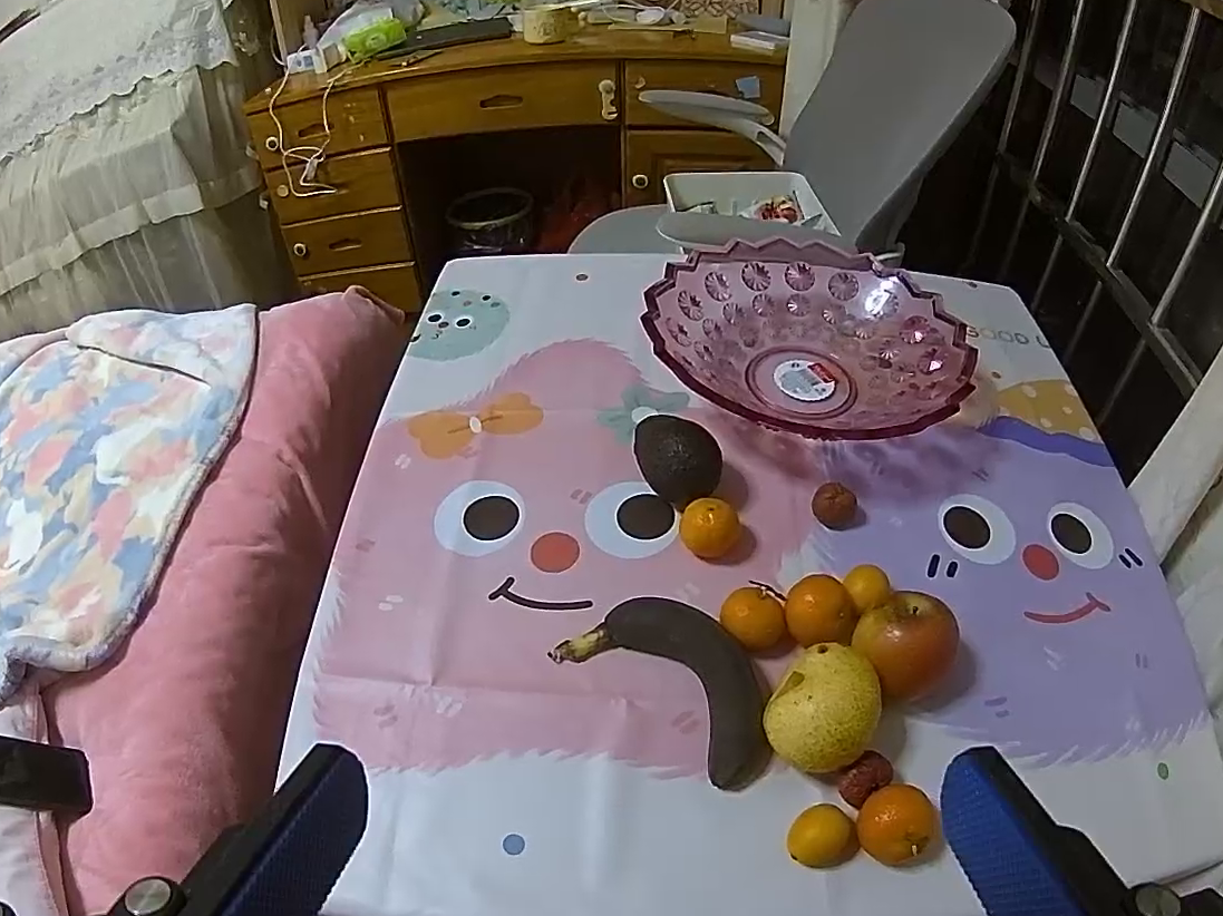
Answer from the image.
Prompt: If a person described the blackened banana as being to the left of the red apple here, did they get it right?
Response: yes

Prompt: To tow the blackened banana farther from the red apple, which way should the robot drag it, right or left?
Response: left

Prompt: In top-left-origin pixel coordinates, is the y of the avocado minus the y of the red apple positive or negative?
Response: negative

